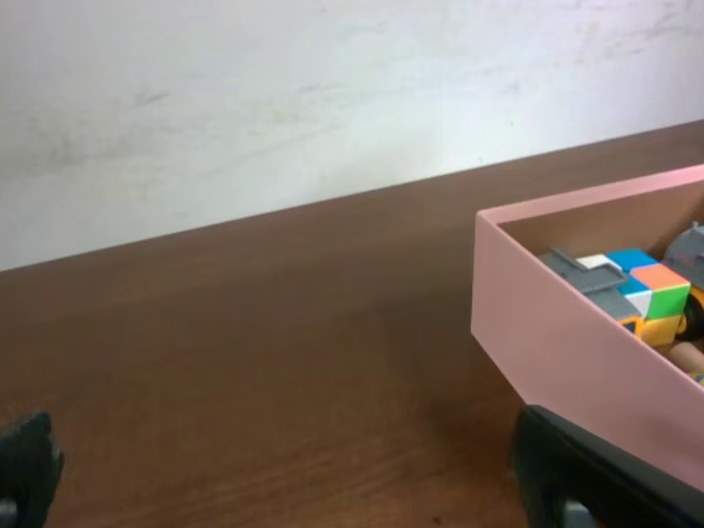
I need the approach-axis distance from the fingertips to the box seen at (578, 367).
12.1 centimeters
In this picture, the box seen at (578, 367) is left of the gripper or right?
right
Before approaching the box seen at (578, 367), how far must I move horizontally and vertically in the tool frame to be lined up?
right by 14.7 centimeters, down by 7.9 centimeters
